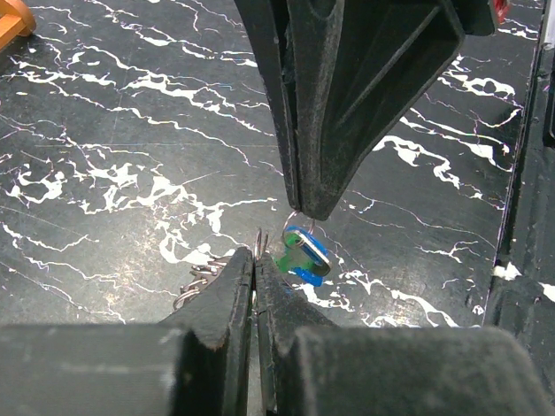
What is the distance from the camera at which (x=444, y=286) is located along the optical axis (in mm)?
258

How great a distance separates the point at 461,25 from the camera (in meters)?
0.127

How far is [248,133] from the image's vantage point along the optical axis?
0.318 meters

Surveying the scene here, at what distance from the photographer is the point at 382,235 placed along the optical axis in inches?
10.84

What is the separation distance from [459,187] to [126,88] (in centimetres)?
29.4

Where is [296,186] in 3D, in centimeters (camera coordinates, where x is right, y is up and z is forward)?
(0.7, 0.8, 13.9)

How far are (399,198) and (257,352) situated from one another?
0.502 ft

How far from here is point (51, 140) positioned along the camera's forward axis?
0.307 m

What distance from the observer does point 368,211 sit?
0.285 meters

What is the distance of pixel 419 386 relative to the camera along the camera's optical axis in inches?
1.20

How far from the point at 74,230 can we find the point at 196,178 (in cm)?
9.6

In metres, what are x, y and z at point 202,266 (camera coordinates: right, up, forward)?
(-0.050, -0.039, 0.250)

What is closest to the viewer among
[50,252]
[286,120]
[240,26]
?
[286,120]

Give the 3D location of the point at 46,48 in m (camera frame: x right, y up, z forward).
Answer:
(-0.227, 0.157, 0.364)

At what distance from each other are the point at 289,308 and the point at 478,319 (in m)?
0.210

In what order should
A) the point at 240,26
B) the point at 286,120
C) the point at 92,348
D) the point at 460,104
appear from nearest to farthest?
the point at 92,348 < the point at 286,120 < the point at 460,104 < the point at 240,26

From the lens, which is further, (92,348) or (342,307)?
(342,307)

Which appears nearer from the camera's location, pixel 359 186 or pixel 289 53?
pixel 289 53

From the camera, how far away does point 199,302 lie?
3.57 inches

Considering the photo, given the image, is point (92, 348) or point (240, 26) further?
point (240, 26)

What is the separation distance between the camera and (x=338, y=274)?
0.259 metres

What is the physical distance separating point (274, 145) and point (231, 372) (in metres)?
0.264

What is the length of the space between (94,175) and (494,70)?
0.369 metres
